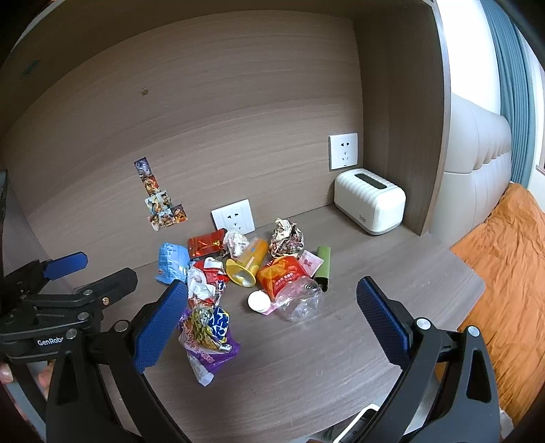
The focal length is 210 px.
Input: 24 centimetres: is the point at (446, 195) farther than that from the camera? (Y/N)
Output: Y
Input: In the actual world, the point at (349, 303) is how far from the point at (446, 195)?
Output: Roughly 49.6 centimetres.
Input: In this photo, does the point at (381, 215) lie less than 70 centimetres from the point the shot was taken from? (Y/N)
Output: Y
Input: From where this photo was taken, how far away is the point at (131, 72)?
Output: It's roughly 23.3 centimetres from the lens.
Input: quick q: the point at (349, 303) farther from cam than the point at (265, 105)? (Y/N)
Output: N
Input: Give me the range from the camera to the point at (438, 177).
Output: Approximately 31.2 centimetres.
